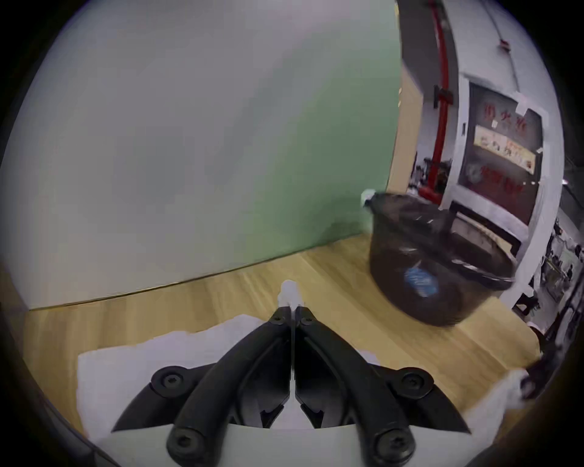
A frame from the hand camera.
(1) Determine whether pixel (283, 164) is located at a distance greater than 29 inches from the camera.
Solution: no
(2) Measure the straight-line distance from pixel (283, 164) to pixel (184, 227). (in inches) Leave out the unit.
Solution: 8.2
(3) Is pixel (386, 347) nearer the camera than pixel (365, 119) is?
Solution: yes
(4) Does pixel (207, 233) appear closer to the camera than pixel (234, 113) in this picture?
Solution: no
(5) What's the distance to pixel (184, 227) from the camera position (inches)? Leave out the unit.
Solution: 9.9
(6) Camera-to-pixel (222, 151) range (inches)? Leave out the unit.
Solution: 9.3
